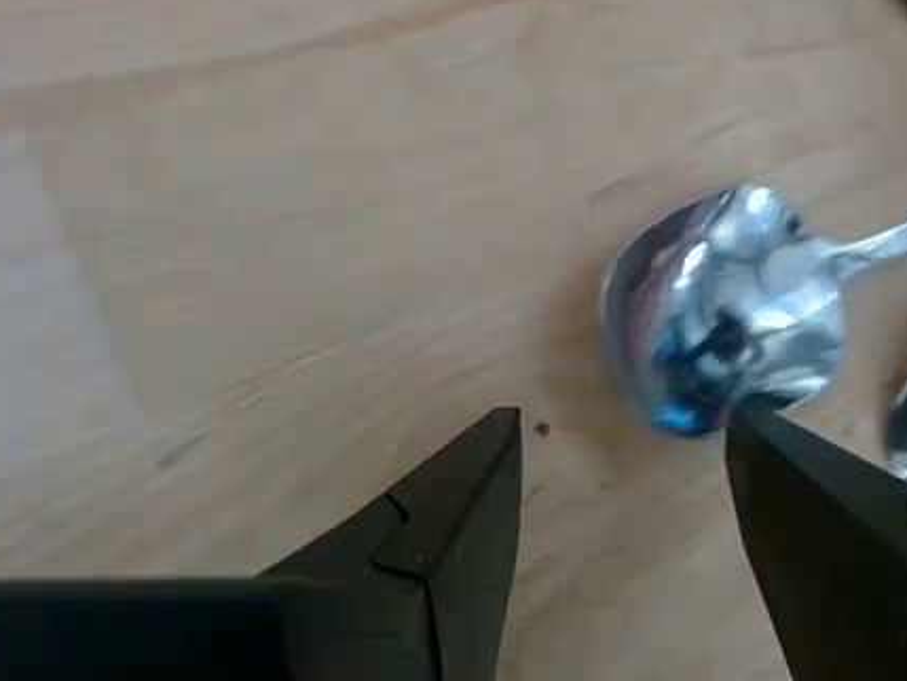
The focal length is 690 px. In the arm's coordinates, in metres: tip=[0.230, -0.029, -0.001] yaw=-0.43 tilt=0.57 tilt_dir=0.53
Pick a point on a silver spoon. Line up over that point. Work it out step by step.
Silver spoon: pixel (722, 290)
Where the gripper would land: (594, 423)
Error right in the image ≈ 0.015 m
Error up in the image ≈ 0.021 m
Image right, in the arm's axes = (cos(yaw), sin(yaw)) = (cos(-0.43), sin(-0.43)) = (0.909, -0.417)
Image up, in the arm's axes = (-sin(yaw), cos(yaw)) = (0.417, 0.909)
Move = error right × image right + error up × image up = 0.015 × (0.909, -0.417) + 0.021 × (0.417, 0.909) = (0.022, 0.013) m
Goal = tip + move = (0.230, -0.029) + (0.022, 0.013) = (0.252, -0.016) m
Distance to move = √(0.022² + 0.013²) = 0.026 m
Lined up to begin with (within 0.02 m)? 0.026 ≥ 0.02, so no
